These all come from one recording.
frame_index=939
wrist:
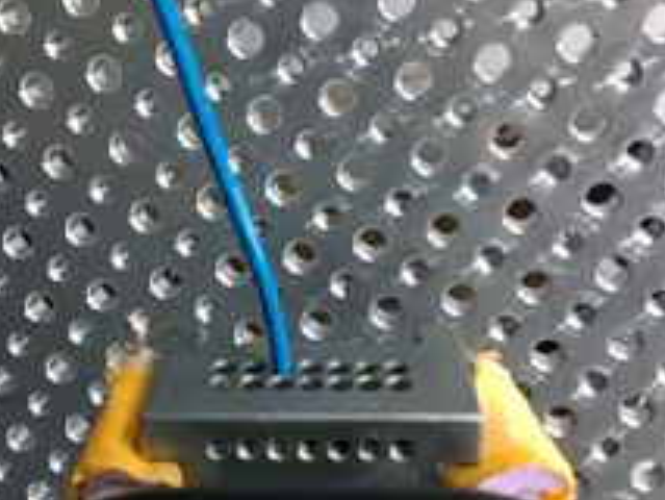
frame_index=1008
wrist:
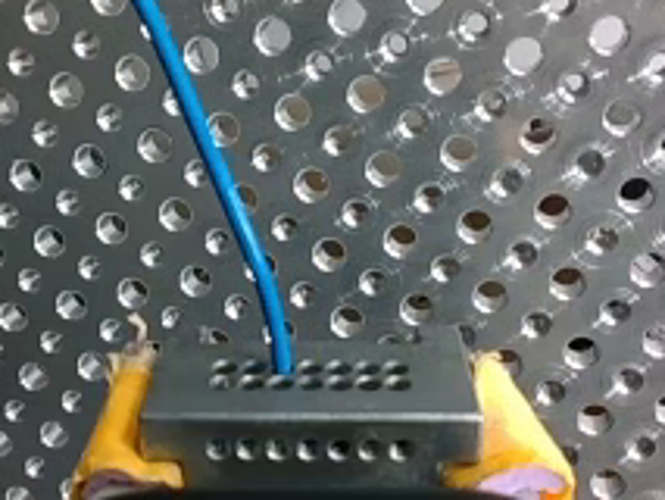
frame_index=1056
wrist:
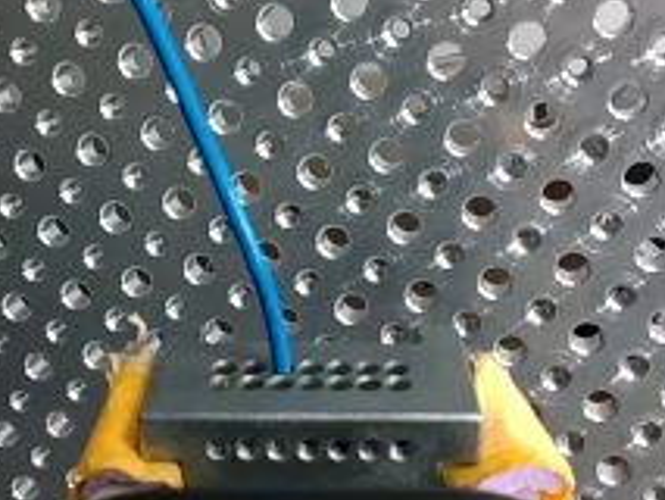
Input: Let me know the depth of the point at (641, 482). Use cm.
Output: About 26.5 centimeters.
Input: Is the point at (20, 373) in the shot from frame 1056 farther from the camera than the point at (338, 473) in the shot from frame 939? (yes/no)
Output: Yes.
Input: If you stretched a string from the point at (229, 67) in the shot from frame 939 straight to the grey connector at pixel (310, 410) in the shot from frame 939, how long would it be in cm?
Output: About 15.3 centimeters.
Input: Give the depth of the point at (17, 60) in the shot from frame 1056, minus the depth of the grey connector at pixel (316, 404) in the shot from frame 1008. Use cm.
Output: 14.4 centimeters.
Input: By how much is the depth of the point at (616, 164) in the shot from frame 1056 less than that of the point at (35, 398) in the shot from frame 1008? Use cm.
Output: 4.8 centimeters.
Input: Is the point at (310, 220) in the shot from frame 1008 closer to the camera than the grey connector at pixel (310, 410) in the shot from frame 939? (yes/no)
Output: No.
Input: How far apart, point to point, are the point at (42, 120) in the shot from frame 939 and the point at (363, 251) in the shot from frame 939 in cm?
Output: About 9.5 centimeters.
